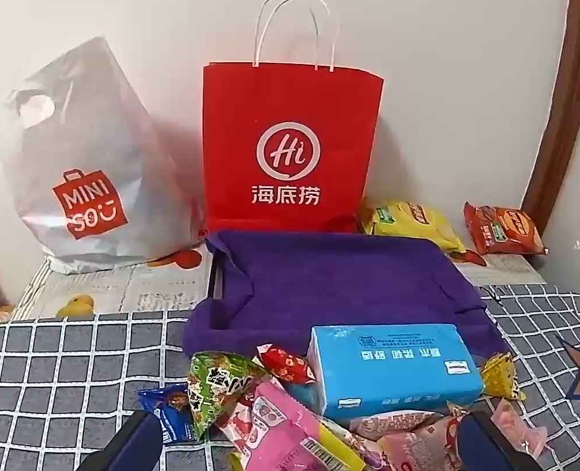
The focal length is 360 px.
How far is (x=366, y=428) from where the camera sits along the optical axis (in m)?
0.247

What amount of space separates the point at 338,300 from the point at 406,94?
0.400 meters

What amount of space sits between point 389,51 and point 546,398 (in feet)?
1.901

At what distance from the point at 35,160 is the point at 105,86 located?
0.130m

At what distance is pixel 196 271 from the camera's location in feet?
1.600

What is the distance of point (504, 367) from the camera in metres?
0.298

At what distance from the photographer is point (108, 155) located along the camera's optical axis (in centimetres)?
38.9

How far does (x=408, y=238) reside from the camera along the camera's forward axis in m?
0.540

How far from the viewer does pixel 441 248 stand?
57.6 cm

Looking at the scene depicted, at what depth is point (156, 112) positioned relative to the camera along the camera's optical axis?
540 mm

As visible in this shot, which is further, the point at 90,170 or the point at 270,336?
the point at 90,170

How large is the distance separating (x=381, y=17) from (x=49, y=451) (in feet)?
2.415

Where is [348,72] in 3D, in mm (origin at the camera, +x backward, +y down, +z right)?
(-423, -215, 71)

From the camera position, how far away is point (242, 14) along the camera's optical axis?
1.600ft

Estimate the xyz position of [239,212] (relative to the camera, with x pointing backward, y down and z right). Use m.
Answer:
(-0.516, -0.035, -0.073)

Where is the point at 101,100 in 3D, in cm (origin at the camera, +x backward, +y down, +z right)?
(-35.4, -17.0, -21.7)

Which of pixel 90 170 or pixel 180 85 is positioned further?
pixel 180 85

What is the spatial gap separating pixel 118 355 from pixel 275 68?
384 millimetres

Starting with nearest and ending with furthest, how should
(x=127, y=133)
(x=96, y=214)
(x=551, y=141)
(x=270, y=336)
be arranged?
1. (x=270, y=336)
2. (x=127, y=133)
3. (x=96, y=214)
4. (x=551, y=141)

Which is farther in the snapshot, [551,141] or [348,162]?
[551,141]

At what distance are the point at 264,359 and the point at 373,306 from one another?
191 millimetres

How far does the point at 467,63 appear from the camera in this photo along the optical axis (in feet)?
1.834

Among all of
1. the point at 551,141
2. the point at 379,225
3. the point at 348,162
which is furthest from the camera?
the point at 551,141
